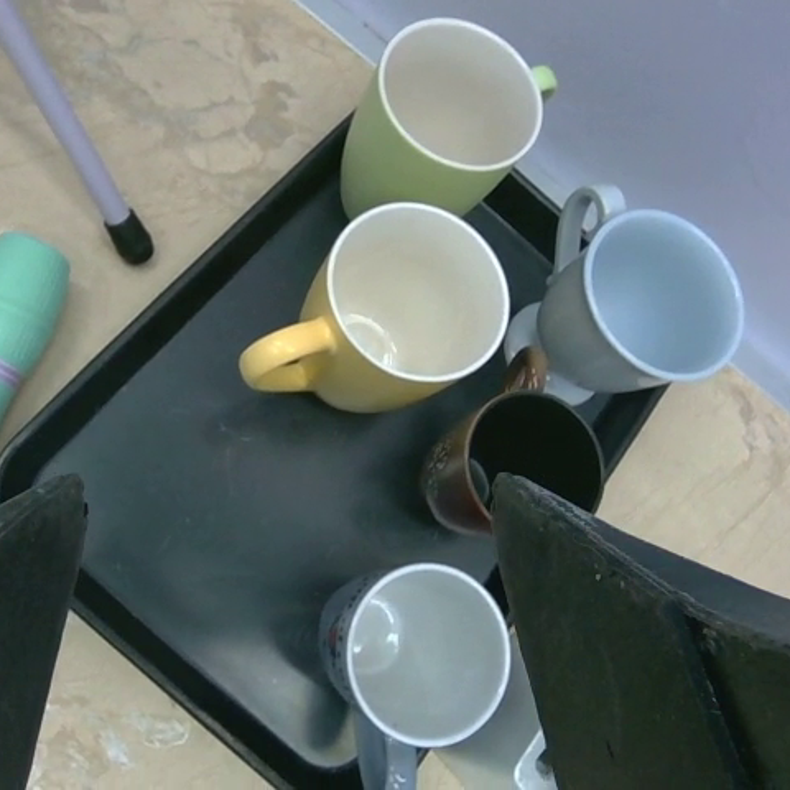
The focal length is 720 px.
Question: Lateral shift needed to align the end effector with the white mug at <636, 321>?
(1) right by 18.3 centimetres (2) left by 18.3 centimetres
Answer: 1

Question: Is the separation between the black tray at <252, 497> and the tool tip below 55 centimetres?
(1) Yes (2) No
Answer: 1

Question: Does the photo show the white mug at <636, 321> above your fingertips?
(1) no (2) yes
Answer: 2

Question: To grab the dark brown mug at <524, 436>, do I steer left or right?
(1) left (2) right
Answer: 2

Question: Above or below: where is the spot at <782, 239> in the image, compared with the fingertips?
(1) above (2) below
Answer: 1

